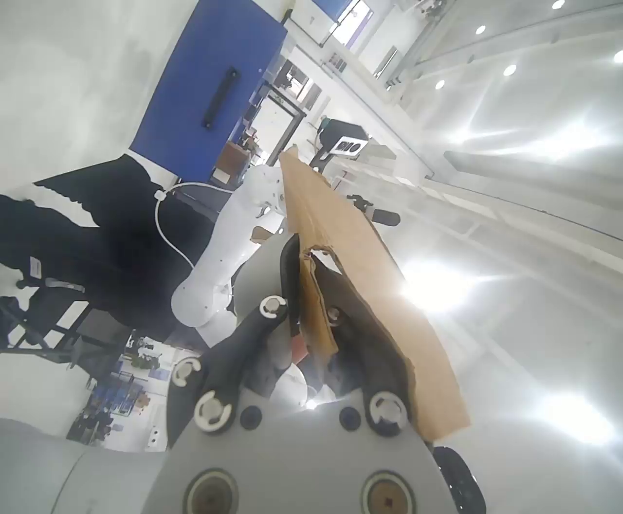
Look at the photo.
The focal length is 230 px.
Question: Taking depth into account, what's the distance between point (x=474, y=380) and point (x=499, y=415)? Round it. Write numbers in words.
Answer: sixty-four centimetres

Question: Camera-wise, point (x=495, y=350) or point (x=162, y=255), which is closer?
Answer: point (x=162, y=255)

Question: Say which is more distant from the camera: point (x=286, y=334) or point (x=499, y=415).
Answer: point (x=499, y=415)

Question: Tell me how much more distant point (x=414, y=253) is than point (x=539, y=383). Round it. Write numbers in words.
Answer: two hundred sixty-seven centimetres

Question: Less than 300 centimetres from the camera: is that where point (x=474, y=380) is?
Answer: no

